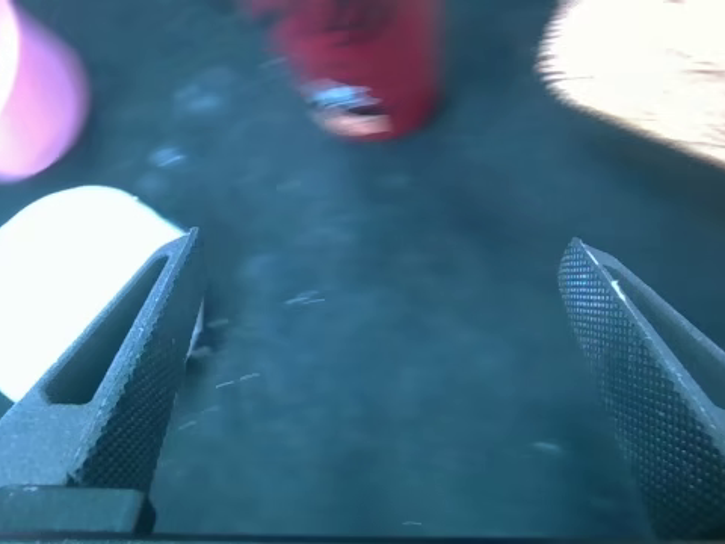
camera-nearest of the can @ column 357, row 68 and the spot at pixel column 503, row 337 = can @ column 357, row 68
